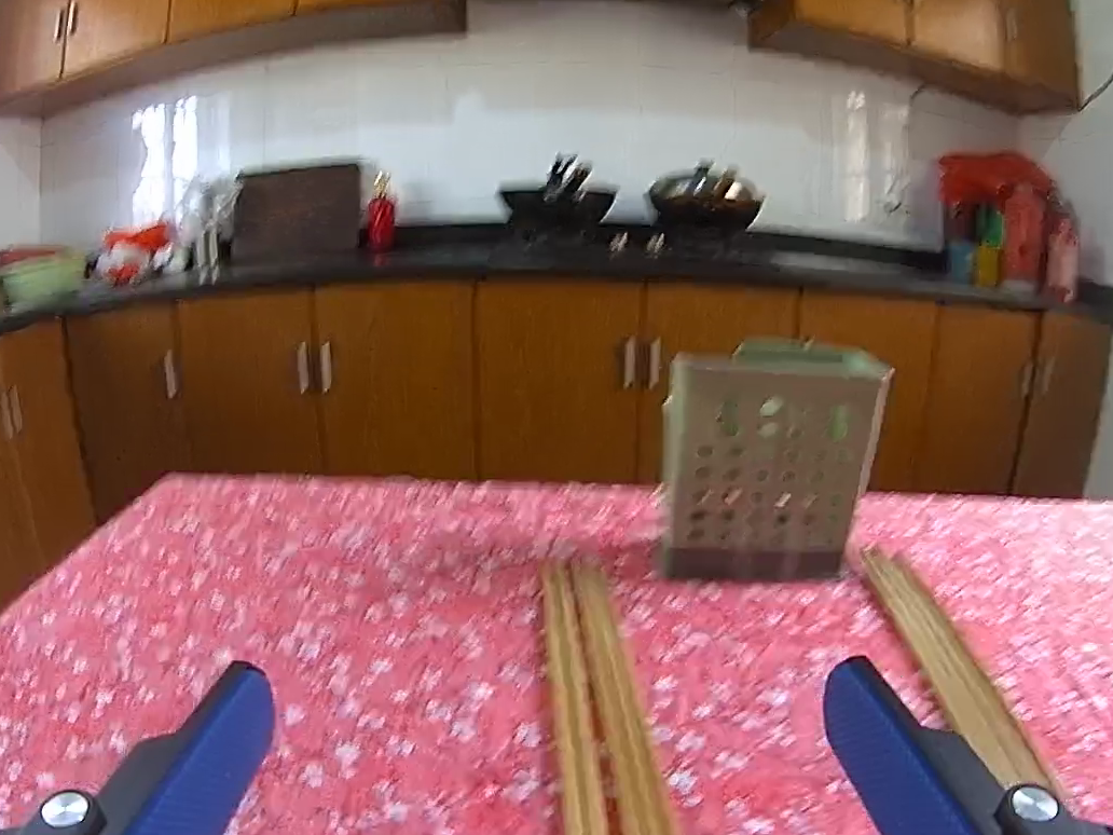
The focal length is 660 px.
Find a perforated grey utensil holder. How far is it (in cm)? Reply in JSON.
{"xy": [773, 429], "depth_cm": 37.4}
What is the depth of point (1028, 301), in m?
1.45
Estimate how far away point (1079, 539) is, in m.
0.46
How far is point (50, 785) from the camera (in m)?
0.21
